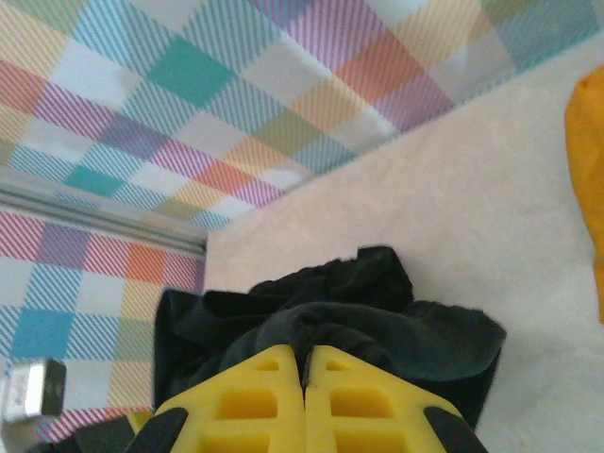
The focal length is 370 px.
From the viewpoint of this photo, the surface at [281, 368] is 0.079 m away.
The real-world distance between the surface at [65, 277] and the surface at [281, 368] is approximately 0.807 m.
Checking the surface at [491, 115] against the surface at [34, 191], the farther from the camera turns out to be the surface at [34, 191].
